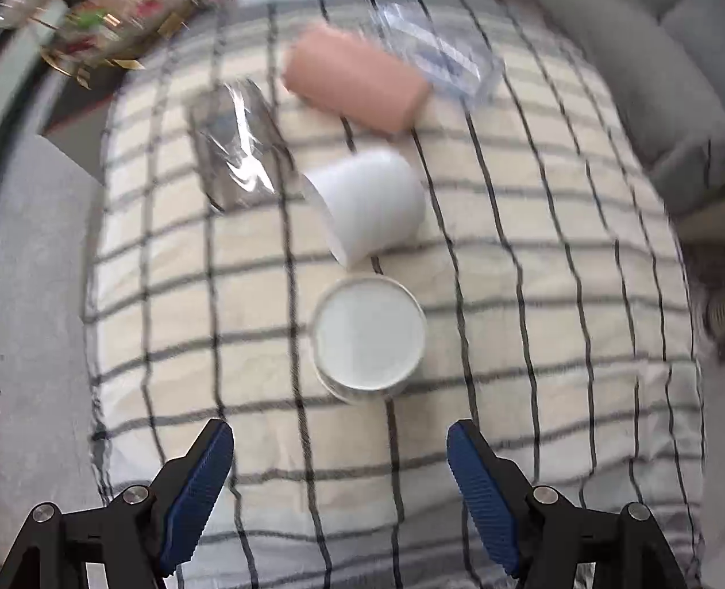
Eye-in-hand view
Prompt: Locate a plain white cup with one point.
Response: (367, 206)

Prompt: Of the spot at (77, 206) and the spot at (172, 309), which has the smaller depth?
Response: the spot at (172, 309)

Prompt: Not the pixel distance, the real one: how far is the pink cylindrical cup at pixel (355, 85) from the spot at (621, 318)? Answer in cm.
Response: 29.4 centimeters

